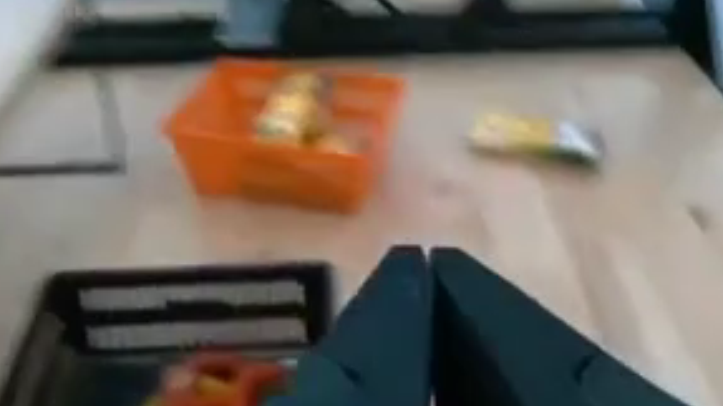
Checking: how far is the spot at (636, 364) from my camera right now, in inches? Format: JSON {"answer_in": 18.6}
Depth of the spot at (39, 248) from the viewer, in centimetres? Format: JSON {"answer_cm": 56.3}
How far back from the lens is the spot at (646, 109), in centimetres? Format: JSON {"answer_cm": 70.7}
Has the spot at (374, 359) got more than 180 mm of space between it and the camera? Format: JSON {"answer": false}
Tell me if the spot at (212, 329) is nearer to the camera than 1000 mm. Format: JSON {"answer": true}
